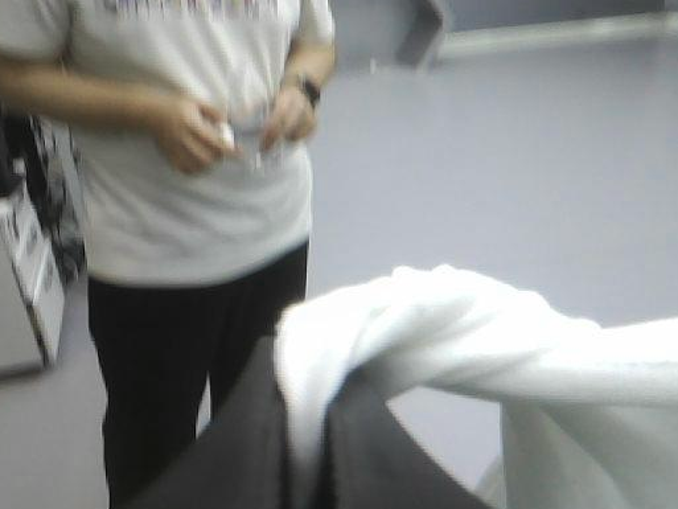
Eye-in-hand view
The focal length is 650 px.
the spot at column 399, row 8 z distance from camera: 4.24 metres
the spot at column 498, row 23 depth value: 4.49 metres
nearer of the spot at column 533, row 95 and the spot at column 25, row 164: the spot at column 25, row 164
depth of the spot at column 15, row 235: 1.72 metres
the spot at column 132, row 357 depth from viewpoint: 0.88 metres
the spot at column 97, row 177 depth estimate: 0.77 metres
